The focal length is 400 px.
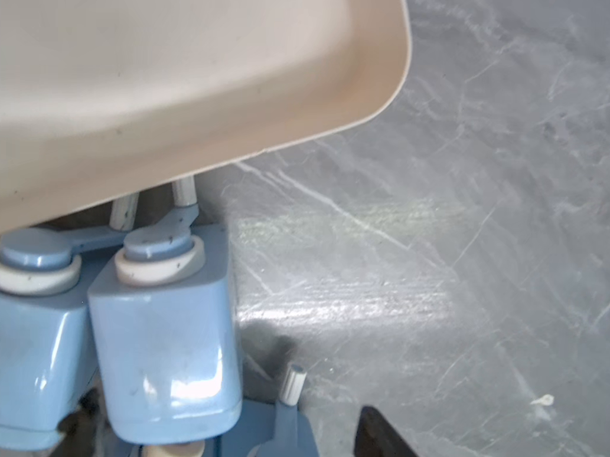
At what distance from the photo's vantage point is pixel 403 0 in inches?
6.89

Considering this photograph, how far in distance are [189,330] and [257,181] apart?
90 mm

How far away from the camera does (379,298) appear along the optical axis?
0.788 ft

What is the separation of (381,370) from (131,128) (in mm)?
194

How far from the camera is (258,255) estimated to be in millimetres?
220

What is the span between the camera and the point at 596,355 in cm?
27.6

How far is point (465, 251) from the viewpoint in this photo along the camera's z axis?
241 millimetres

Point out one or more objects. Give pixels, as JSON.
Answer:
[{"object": "cream plastic tray", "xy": [386, 59]}]

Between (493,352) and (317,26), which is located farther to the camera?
(493,352)

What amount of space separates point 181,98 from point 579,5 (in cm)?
19.9

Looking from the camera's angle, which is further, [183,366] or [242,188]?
[242,188]

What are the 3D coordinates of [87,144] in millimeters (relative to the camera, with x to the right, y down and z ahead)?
(-111, -40, 185)

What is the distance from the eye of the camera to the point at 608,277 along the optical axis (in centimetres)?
26.1

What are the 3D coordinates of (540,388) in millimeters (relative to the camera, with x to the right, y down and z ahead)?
(138, 90, 276)

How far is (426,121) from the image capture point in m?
0.216

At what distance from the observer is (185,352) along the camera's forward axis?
0.467 ft

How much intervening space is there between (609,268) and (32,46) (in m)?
0.329

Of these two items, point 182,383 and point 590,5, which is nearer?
point 182,383
